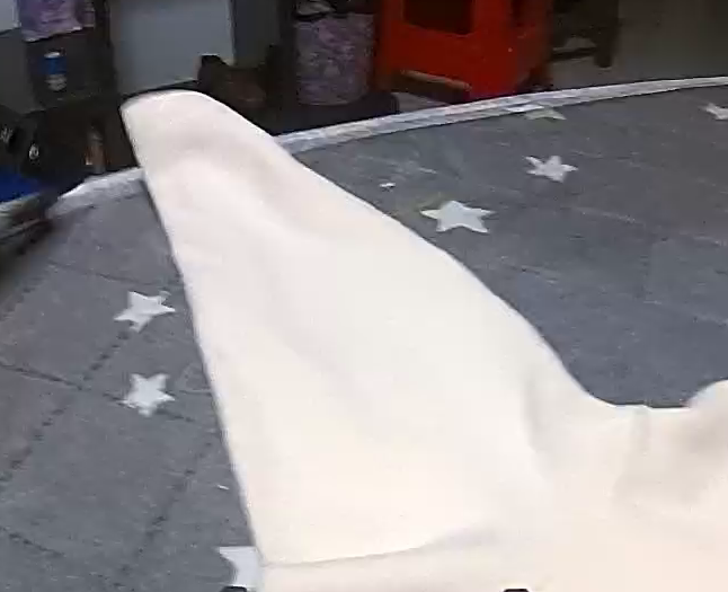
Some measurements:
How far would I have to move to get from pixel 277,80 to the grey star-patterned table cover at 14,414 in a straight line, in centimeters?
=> 171 cm
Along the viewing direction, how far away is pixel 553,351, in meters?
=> 0.26 m
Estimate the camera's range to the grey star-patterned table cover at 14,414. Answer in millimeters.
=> 239 mm
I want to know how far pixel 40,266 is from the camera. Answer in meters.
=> 0.30 m
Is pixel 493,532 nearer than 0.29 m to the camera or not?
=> Yep
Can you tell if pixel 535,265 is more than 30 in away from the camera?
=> Nope
